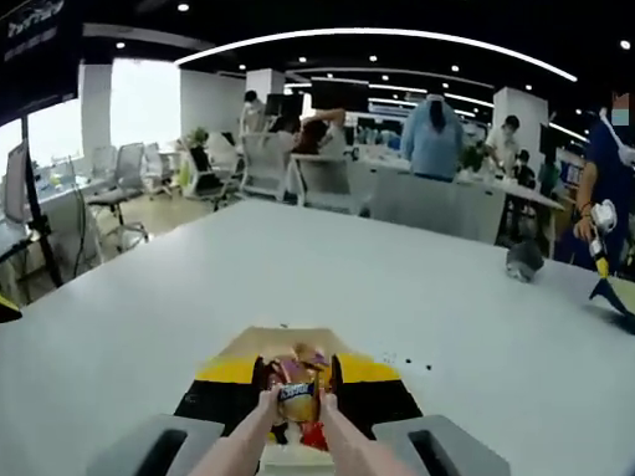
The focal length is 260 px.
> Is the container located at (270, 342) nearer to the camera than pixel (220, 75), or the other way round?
the container located at (270, 342)
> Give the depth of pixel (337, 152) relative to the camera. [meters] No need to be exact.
about 1.61 m
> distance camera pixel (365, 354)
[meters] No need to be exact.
about 0.35 m
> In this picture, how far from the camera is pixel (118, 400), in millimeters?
about 212 mm
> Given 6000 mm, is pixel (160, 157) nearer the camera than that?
yes
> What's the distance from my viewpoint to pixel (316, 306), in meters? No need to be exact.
about 0.46 m
